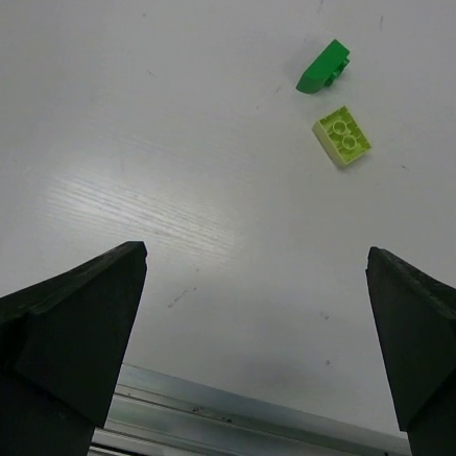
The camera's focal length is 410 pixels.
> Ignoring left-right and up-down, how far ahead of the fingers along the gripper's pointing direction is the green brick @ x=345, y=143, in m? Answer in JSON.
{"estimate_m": 0.21}
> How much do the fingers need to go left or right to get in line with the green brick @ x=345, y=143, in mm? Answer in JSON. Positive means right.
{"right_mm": 74}
